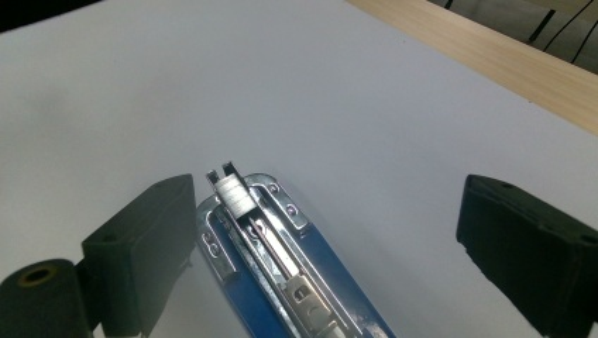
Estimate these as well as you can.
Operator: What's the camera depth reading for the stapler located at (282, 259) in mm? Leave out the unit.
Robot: 134
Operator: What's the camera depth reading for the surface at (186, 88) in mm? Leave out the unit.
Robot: 252
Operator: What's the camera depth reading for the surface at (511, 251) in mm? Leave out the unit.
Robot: 75
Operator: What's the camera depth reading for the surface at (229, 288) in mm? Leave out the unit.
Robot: 147
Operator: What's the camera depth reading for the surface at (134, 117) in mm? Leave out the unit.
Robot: 234
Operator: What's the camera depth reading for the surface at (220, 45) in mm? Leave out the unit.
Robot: 284
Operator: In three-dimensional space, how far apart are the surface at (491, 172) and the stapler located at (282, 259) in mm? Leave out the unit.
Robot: 144
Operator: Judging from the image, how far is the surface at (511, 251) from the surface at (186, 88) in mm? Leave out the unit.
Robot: 244
